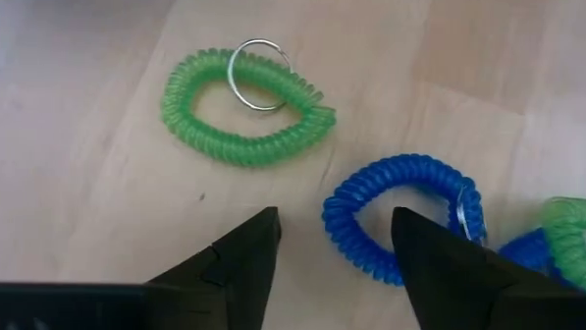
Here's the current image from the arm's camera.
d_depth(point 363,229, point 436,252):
4.3cm
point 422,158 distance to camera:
10.6cm
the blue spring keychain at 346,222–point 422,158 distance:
3.4cm
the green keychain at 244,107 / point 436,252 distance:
8.1cm
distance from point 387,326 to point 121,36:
14.6cm
